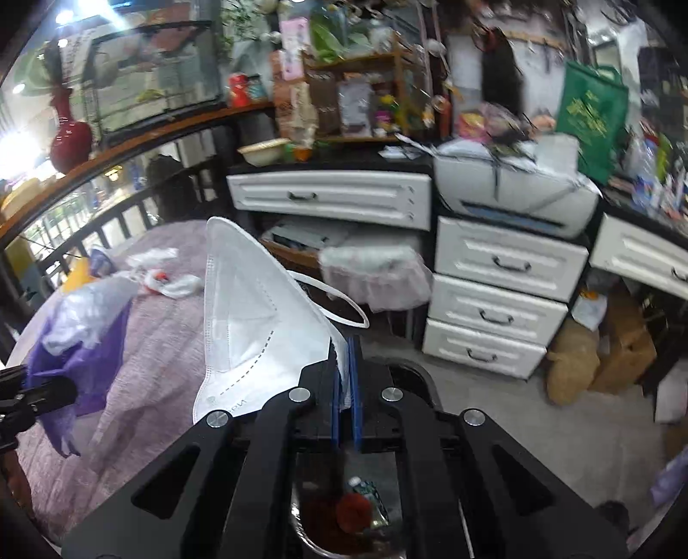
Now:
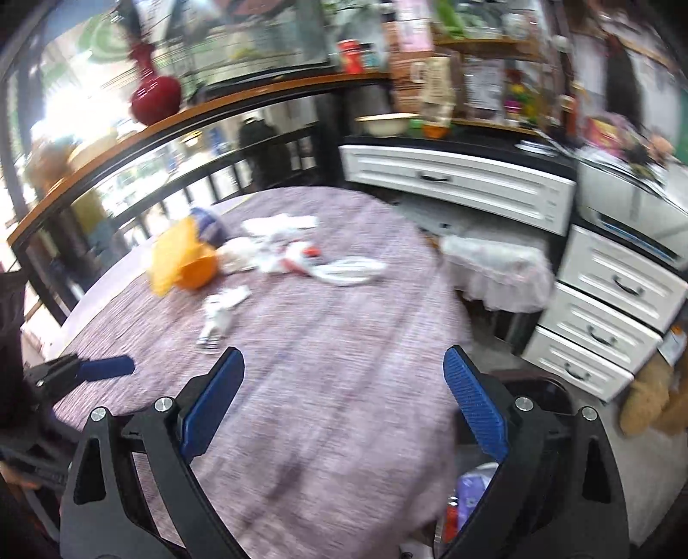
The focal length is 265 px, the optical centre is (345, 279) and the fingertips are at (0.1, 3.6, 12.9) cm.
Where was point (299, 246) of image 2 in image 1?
[151, 272]
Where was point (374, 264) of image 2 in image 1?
[194, 279]
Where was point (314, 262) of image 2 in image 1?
[163, 283]
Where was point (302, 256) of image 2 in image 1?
[154, 280]
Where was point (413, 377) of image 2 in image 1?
[201, 356]
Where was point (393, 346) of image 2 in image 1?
[195, 335]
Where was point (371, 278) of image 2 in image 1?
[194, 291]
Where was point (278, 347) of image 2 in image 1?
[134, 345]
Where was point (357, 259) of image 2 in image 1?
[188, 277]
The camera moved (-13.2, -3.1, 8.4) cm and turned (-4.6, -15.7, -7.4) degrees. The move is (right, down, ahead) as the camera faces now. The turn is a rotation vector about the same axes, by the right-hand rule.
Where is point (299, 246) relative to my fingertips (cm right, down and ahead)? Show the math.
In image 1: (151, 272)
Lens distortion: too large to triangulate
Depth by eye ≈ 29.4 cm
Right of the camera = (x − centre x) × depth ÷ focal length = (299 − 345) × 29.4 ÷ 265 = -5.1 cm
Down from the camera = (y − centre y) × depth ÷ focal length = (246 − 279) × 29.4 ÷ 265 = -3.7 cm
From the fingertips = (right, down, depth) − fingertips = (-5.1, -3.7, 29.4) − (0.1, 3.6, 12.9) = (-5.2, -7.3, 16.5) cm
Between the fingers? no
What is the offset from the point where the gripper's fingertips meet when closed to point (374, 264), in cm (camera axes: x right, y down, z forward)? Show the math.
In image 1: (194, 279)
Lens distortion: too large to triangulate
Depth by eye ≈ 26.5 cm
Right of the camera = (x − centre x) × depth ÷ focal length = (374 − 345) × 26.5 ÷ 265 = 2.9 cm
Down from the camera = (y − centre y) × depth ÷ focal length = (264 − 279) × 26.5 ÷ 265 = -1.5 cm
From the fingertips = (right, down, depth) − fingertips = (2.9, -1.5, 26.5) − (0.1, 3.6, 12.9) = (2.8, -5.1, 13.6) cm
Between the fingers? no
